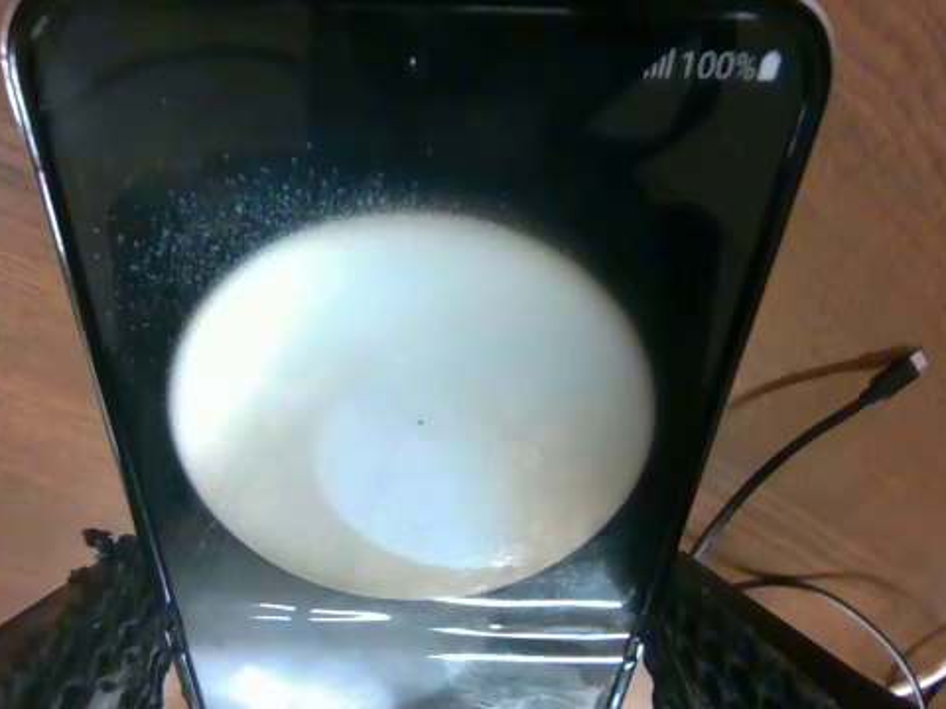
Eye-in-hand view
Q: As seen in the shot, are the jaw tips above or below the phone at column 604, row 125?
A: Below.
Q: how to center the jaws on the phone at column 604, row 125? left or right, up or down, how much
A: 0.7 inches to the right, 2.6 inches up.
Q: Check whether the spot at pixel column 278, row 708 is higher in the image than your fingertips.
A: No.
